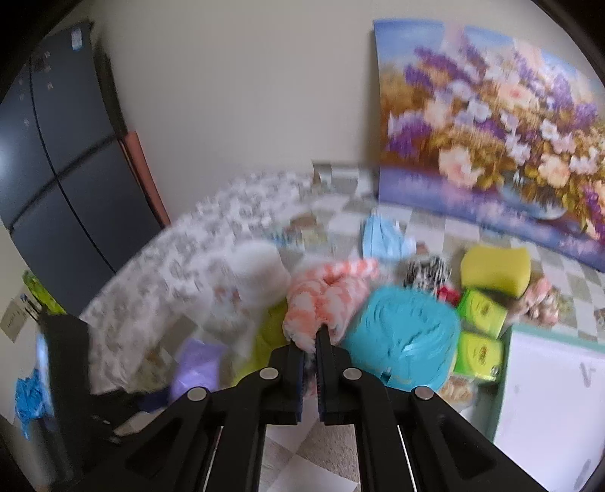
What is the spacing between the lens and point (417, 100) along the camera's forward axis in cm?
29.8

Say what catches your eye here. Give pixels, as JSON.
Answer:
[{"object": "orange-and-white fuzzy cloth", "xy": [325, 299]}]

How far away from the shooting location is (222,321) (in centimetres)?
29.4

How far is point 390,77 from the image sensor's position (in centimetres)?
29.8

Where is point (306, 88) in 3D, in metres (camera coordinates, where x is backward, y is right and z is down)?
(-0.445, 0.000, -0.435)

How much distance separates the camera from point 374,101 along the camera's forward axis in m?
0.40

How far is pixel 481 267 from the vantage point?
0.23 m

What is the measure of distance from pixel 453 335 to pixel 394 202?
0.34m

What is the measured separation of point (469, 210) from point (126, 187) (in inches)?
59.90

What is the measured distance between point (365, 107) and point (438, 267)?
40.1 centimetres

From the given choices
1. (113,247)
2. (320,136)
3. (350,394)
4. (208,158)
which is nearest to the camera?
(350,394)

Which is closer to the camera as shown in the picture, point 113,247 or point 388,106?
point 388,106

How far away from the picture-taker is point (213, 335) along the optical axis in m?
0.28

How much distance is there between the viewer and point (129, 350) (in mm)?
275

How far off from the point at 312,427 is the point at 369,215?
35.5 centimetres

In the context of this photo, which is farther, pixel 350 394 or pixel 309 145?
pixel 309 145

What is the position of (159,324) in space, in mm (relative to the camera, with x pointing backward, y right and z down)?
(-306, -233, 92)

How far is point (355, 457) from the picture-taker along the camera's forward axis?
0.15m
